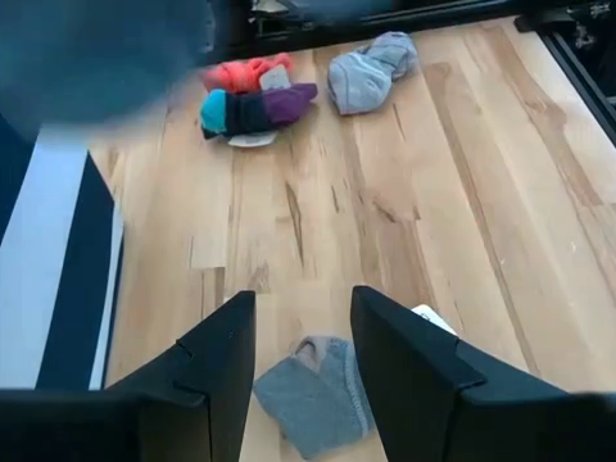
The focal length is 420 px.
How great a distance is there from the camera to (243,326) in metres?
0.08

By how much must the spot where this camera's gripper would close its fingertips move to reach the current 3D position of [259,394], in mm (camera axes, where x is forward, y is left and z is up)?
(177, 34, -94)

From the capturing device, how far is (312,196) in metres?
0.43

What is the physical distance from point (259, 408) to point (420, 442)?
27.1 cm

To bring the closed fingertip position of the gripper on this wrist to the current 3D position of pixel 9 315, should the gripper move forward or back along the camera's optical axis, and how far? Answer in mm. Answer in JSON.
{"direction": "forward", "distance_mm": 113}

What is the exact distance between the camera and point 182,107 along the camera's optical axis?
544 mm

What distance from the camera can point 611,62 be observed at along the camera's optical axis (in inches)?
24.28

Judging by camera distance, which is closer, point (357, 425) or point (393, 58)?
point (357, 425)

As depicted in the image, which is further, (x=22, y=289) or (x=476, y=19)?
(x=476, y=19)

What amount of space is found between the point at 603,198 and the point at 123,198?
47.5 centimetres

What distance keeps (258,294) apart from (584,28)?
57.2 cm

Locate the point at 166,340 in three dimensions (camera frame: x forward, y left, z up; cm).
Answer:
(35.4, 12.5, -9.6)

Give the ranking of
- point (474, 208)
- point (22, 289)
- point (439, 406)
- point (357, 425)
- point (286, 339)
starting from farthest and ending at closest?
point (474, 208), point (286, 339), point (357, 425), point (22, 289), point (439, 406)

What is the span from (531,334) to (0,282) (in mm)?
360

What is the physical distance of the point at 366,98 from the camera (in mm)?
482

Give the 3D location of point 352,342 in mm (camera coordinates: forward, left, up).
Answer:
(330, -34, -87)

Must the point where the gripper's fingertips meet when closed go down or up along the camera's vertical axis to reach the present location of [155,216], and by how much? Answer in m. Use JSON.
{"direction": "up", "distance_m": 0.036}

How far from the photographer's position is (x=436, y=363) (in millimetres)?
67

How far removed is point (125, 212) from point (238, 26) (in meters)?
0.31

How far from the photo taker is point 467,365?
67 millimetres

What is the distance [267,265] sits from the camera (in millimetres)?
388

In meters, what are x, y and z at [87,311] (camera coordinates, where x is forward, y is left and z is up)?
(0.321, 0.179, -0.065)

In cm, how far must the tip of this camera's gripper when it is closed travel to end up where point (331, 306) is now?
25.1

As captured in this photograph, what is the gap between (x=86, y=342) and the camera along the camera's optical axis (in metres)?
0.31

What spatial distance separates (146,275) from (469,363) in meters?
0.38

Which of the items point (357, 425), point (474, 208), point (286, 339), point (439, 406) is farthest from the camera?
point (474, 208)
